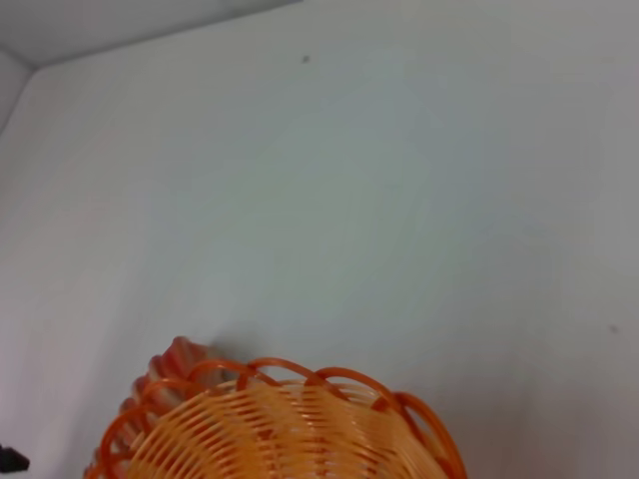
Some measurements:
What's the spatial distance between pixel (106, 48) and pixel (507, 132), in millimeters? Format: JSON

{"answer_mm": 520}

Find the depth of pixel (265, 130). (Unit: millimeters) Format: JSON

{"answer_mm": 447}

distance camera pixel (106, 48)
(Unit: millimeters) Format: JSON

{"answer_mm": 677}

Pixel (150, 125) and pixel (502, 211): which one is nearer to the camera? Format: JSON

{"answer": "pixel (502, 211)"}

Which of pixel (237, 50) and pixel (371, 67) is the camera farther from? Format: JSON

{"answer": "pixel (237, 50)"}

